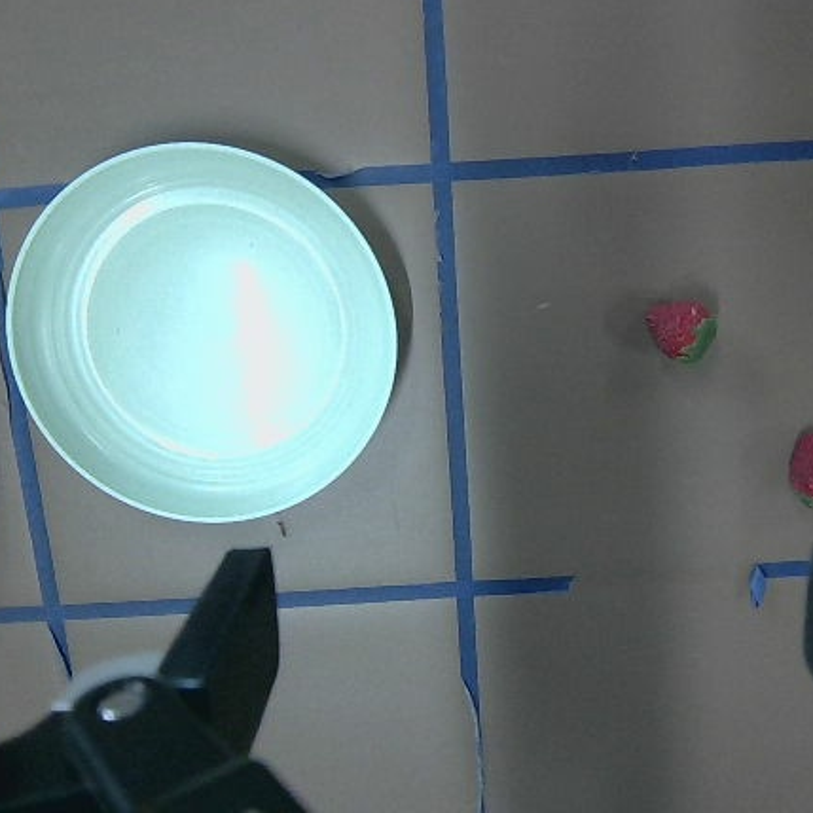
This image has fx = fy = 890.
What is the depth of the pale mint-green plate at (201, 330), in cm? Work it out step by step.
Physical size ≈ 19.8 cm
Edges: (8, 331), (395, 331)
Apparent size = 395 - 8 = 387 px
Depth = focal length * physical size / apparent size = 890 * 19.8 / 387 = 45.5 cm
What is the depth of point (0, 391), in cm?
48.0
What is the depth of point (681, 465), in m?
0.497
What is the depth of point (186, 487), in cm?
48.2
